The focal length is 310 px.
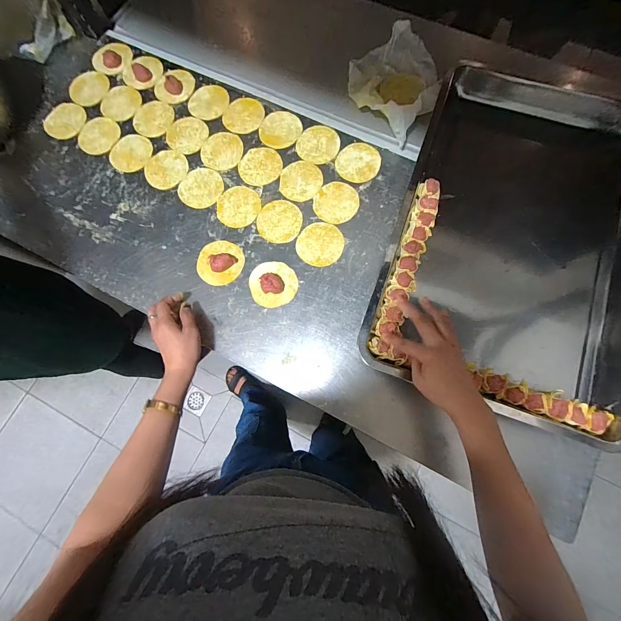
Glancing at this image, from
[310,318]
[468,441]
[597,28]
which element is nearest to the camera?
[468,441]

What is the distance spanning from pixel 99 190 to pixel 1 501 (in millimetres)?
1554

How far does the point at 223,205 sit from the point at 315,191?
6.91 inches

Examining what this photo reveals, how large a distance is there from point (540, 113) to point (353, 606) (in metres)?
0.975

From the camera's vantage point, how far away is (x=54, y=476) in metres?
1.327

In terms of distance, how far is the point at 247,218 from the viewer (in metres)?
0.567

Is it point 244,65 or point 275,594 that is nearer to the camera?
point 275,594

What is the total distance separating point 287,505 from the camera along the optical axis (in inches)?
9.12

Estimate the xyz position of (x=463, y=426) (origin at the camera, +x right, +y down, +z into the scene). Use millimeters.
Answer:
(186, 141, 373)

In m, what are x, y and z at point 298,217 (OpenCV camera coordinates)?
(-0.022, -0.170, 0.564)

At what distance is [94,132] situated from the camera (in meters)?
0.611

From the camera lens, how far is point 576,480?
45.0cm

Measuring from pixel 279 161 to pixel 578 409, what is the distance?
636mm

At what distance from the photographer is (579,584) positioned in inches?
48.47

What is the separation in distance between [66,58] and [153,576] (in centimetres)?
93.9

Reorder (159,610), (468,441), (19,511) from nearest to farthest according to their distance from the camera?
(159,610) < (468,441) < (19,511)

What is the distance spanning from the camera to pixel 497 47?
723 mm

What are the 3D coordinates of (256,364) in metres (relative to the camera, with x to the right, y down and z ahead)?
(-0.089, 0.088, 0.506)

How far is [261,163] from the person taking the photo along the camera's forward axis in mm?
590

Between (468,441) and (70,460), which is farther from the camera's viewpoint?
(70,460)

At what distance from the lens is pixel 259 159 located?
1.940 feet

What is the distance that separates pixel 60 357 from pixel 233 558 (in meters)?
0.860

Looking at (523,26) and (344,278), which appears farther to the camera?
(523,26)
